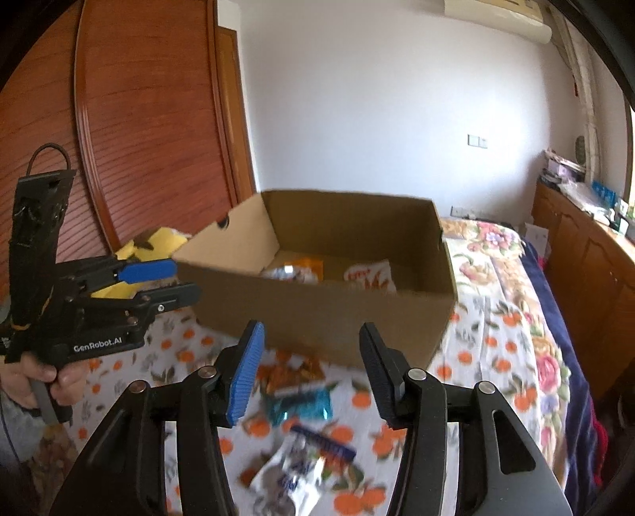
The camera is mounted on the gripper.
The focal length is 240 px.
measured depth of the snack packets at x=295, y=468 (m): 0.153
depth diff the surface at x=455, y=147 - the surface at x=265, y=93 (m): -0.273
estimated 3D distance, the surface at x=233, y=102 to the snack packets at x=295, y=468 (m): 2.247
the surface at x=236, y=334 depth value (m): 0.296
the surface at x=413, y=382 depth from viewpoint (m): 0.069
